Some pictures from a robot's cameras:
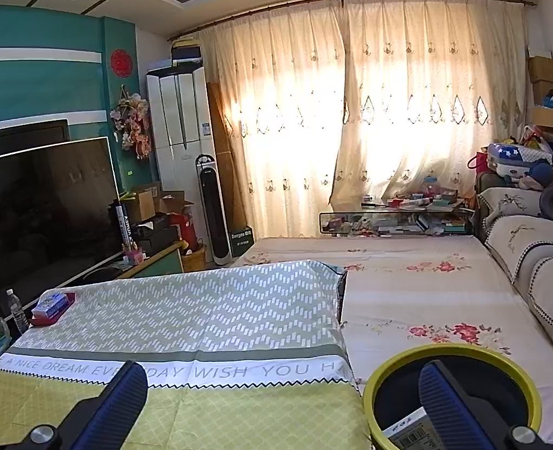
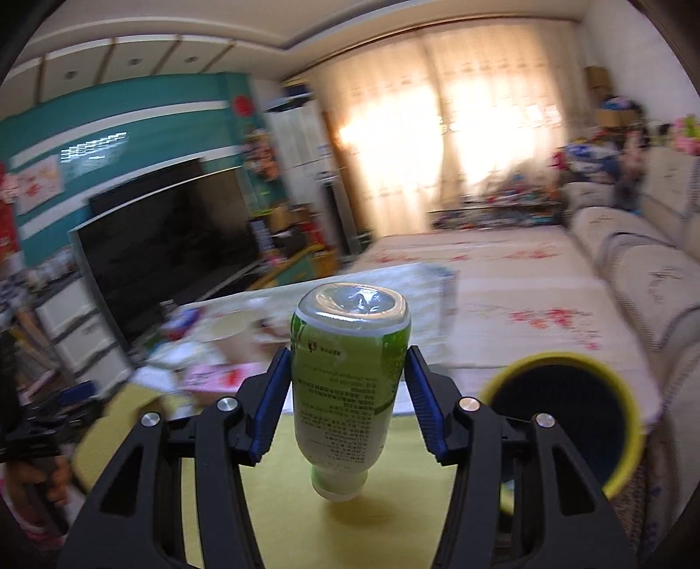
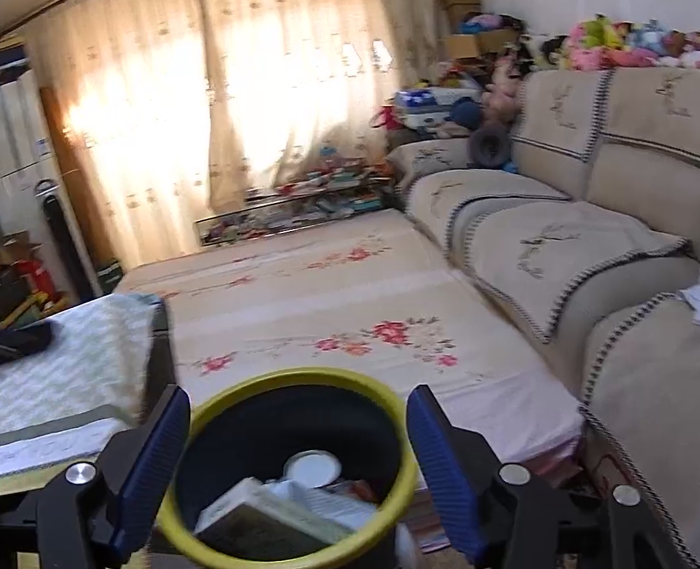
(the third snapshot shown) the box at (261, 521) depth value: 0.27 m.
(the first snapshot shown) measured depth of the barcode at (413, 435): 0.29 m.
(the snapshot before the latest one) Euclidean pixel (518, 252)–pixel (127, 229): 2.55 m.
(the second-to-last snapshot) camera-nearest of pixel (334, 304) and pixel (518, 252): Pixel (334, 304).
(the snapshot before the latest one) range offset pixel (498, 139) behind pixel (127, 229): 0.78 m.
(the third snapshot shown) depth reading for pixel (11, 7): 1.62 m.
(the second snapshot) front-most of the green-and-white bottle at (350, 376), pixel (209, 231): The green-and-white bottle at (350, 376).
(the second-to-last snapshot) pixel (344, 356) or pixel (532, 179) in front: Pixel (344, 356).
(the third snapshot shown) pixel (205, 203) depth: 2.77 m.
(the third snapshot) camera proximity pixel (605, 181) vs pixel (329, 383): Pixel (329, 383).
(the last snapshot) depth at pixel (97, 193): 2.56 m.
